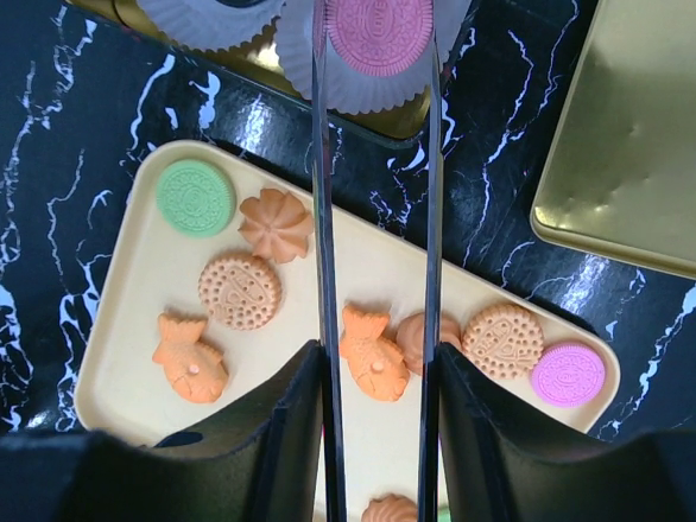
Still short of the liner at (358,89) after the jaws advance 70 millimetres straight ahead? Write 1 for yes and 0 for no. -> 1
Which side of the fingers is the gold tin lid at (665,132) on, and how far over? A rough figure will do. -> right 151 millimetres
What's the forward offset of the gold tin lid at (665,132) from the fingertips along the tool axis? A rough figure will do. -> 139 millimetres
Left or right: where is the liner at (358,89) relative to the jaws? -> left
